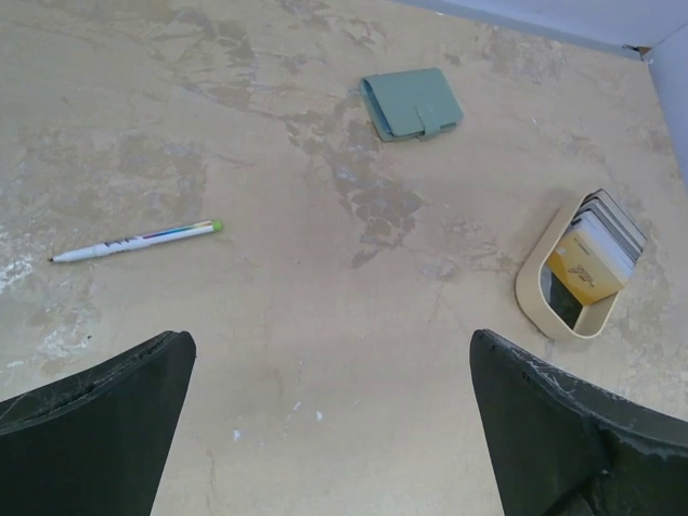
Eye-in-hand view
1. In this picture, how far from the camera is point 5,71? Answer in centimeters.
38.5 centimeters.
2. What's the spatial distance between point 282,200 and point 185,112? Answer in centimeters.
11.9 centimeters.
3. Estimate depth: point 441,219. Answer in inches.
20.0 inches.
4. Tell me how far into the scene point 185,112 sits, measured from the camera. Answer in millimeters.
432 millimeters.
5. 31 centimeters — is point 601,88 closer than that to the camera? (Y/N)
N.
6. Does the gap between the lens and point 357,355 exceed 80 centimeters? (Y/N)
N.
